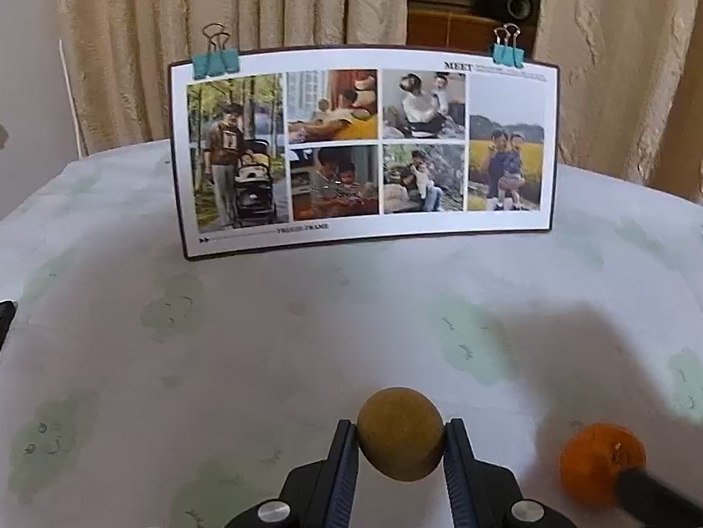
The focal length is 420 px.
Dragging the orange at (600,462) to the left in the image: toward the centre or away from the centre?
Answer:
toward the centre
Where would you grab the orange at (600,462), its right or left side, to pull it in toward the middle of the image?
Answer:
left
